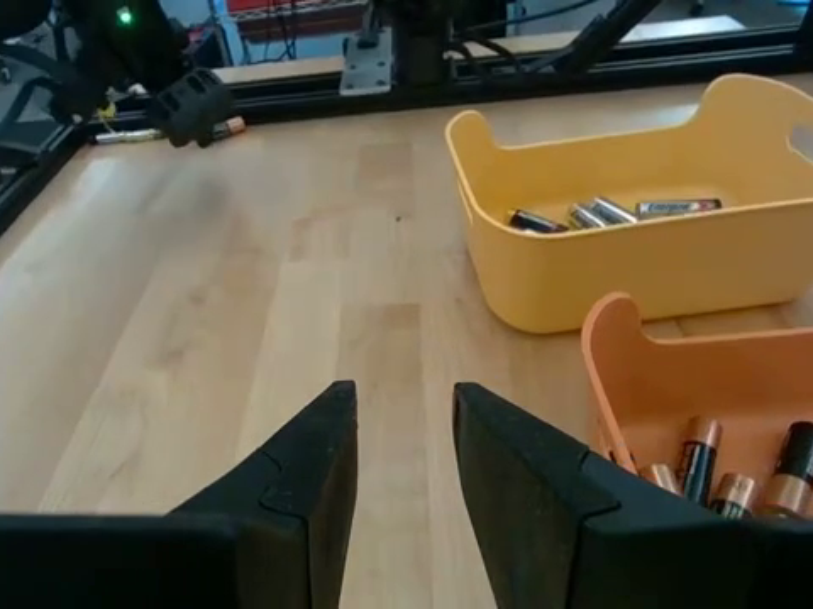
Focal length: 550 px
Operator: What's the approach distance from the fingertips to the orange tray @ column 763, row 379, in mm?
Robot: 114 mm
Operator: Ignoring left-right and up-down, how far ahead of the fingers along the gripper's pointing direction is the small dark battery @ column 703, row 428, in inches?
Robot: 4.2 in
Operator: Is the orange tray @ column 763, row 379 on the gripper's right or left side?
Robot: right
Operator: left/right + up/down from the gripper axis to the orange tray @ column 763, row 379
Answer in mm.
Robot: right 162 mm; down 53 mm
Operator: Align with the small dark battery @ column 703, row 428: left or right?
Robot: right
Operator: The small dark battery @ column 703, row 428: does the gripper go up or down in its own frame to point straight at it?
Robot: down
